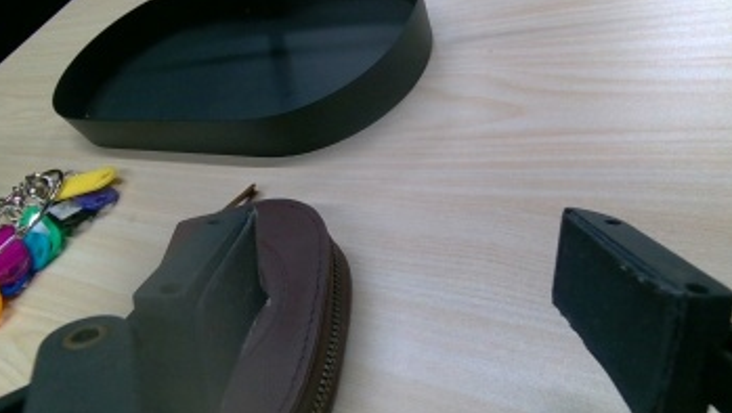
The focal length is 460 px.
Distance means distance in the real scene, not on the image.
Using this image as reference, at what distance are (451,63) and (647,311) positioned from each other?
20.5 cm

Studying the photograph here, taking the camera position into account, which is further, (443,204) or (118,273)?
(118,273)

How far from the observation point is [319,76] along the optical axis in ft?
0.93

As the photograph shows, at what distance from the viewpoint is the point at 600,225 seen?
86 mm

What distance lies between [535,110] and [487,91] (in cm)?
2.8

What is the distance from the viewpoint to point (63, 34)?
515mm

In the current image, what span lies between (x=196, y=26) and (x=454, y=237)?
1.056 ft

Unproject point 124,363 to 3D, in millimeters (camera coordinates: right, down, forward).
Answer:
(-31, 20, 58)

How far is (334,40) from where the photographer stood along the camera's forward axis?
0.984 feet

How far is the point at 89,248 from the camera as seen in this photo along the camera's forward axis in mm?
262

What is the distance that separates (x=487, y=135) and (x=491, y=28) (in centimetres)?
8.3

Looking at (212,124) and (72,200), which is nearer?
(212,124)

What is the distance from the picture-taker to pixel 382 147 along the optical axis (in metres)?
0.23

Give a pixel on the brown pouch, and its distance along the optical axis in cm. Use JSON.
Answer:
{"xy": [290, 302], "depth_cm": 16.0}

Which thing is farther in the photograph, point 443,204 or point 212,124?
point 212,124

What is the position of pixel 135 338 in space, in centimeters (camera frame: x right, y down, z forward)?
(-3.3, 1.9, 6.6)

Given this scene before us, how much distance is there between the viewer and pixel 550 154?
194 millimetres

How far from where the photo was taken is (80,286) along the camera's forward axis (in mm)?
245
